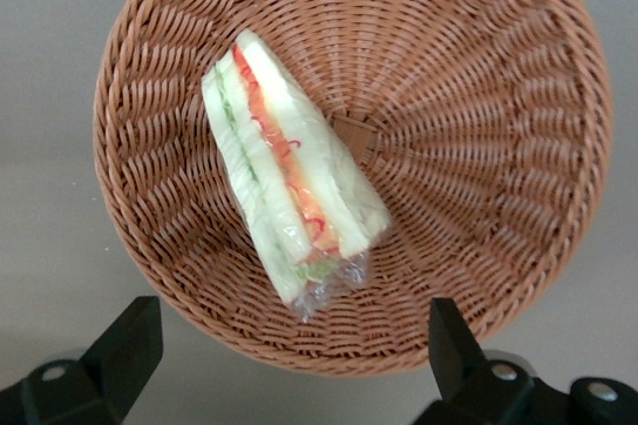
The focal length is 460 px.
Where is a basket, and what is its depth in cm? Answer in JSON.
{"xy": [517, 106], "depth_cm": 28.8}
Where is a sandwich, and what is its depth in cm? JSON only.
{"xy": [289, 183], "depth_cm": 20.8}
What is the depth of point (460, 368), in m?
0.11
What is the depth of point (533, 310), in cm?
34.2
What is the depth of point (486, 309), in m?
0.28
